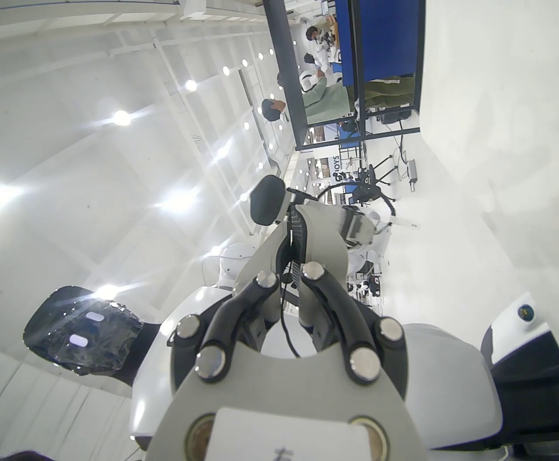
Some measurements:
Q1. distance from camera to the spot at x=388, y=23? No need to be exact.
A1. 109 cm

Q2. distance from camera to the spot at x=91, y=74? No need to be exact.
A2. 287 cm

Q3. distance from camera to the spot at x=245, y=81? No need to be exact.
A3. 562 cm

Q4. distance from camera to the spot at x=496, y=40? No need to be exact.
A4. 21 cm

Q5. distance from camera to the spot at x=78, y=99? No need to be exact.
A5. 278 cm

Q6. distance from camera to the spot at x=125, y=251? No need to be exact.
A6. 344 cm

